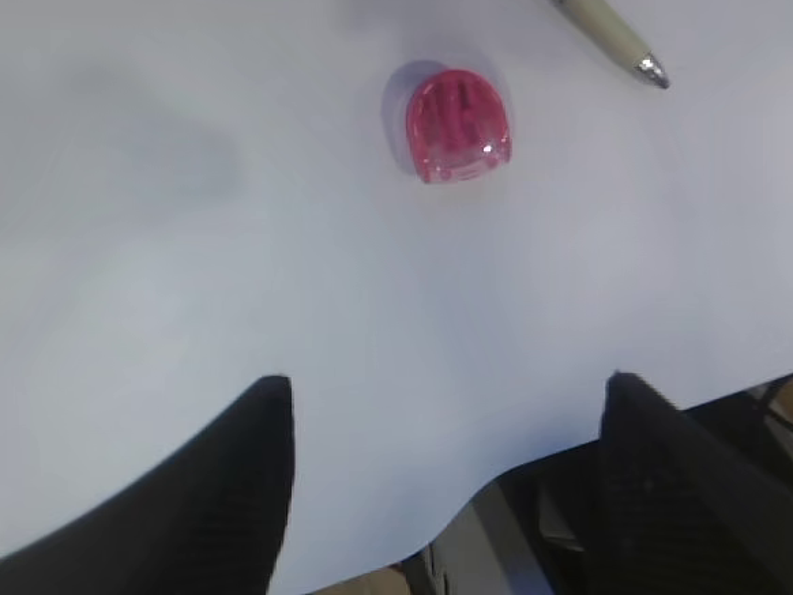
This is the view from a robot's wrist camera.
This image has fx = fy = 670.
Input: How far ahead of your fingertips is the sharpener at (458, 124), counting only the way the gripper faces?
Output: 14 centimetres
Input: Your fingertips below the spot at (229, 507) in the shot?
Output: no
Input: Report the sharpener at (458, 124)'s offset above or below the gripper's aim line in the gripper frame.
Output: up: 3 centimetres
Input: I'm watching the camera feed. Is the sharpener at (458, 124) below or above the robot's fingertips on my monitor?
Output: above
